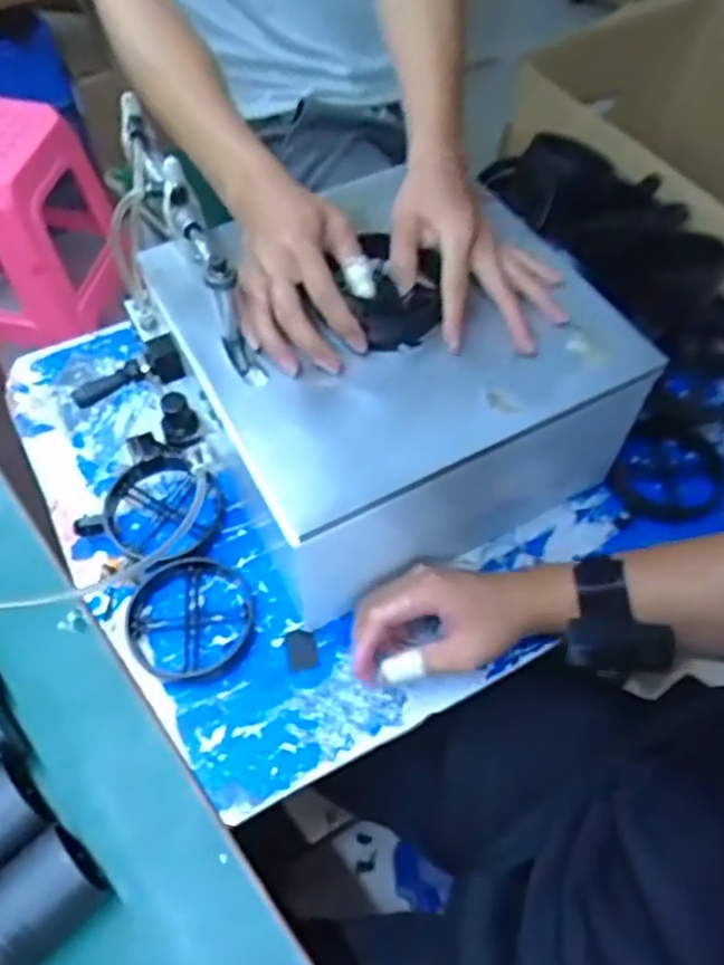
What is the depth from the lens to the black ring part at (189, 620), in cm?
56.3
